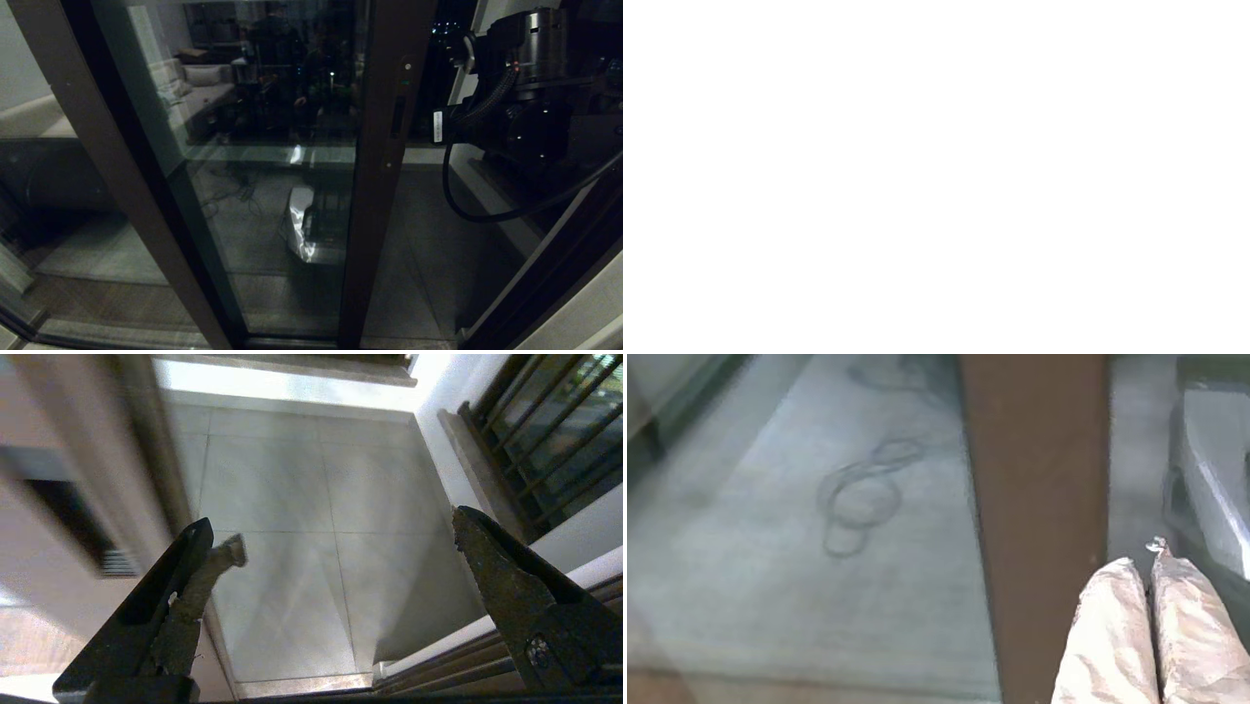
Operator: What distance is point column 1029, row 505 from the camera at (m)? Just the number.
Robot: 0.44
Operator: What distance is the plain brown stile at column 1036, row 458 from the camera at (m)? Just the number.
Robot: 0.42
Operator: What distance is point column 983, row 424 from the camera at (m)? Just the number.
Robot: 0.41
